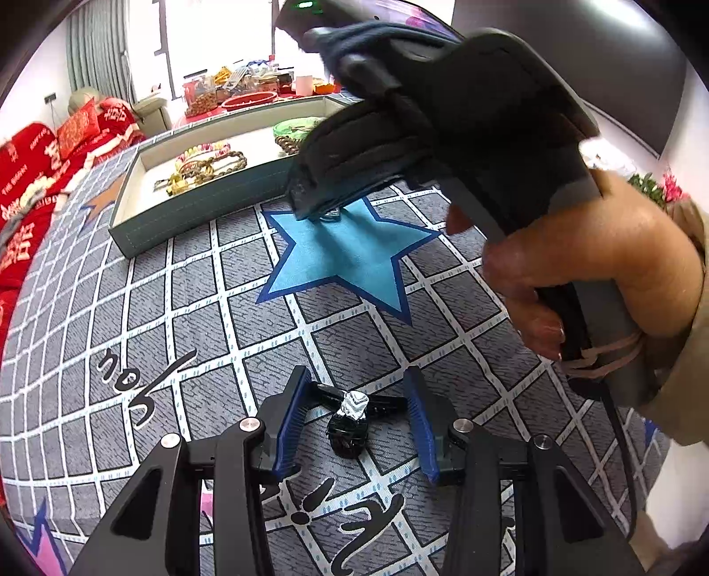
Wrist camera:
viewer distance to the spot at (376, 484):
0.099 m
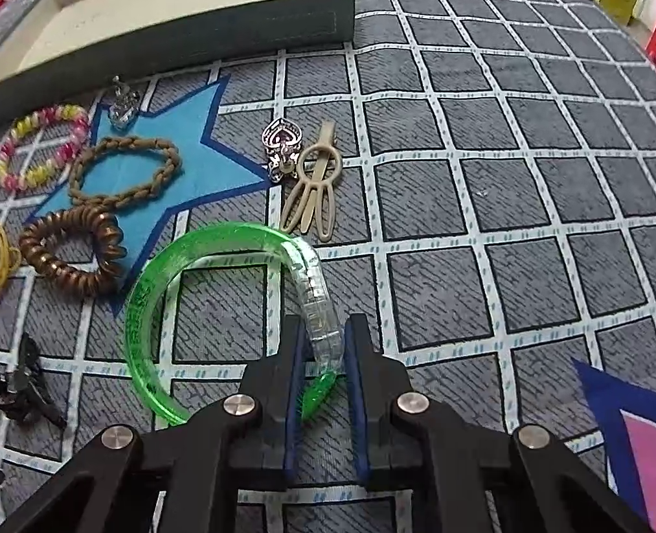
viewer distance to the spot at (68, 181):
0.168 m
